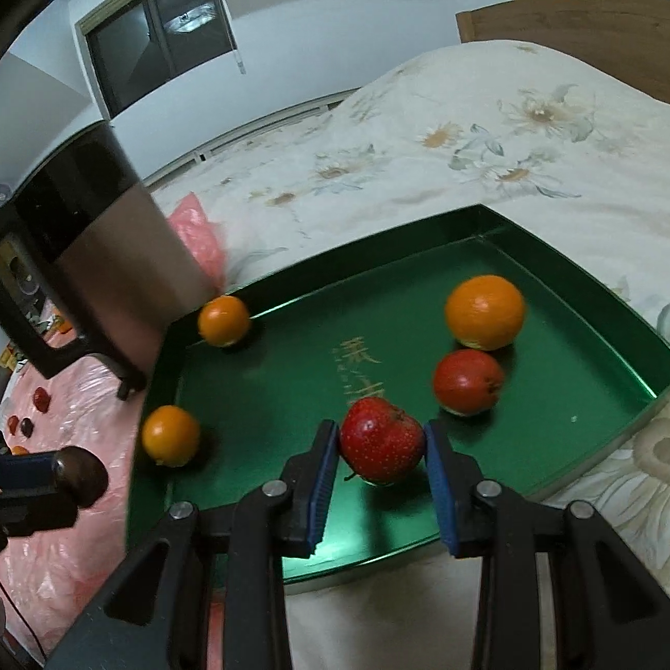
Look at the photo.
Q1. Tallying items from right to left across the image, does the largest orange @ (484, 311) get tallied before the speckled red fruit @ (382, 447)? Return JSON.
A1. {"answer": "yes"}

Q2. With equal real widths, which would appear wider in the image: the largest orange @ (484, 311) or the speckled red fruit @ (382, 447)? Return JSON.
A2. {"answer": "the speckled red fruit"}

Q3. If the speckled red fruit @ (382, 447) were put where the largest orange @ (484, 311) is and the largest orange @ (484, 311) where the speckled red fruit @ (382, 447) is, would the largest orange @ (484, 311) be moving toward the camera? Return JSON.
A3. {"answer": "yes"}

Q4. A vertical line starts at the photo's centre and slides sideways. To cross the largest orange @ (484, 311) before reaching a side edge, which way should it slide, left or right? Return JSON.
A4. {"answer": "right"}

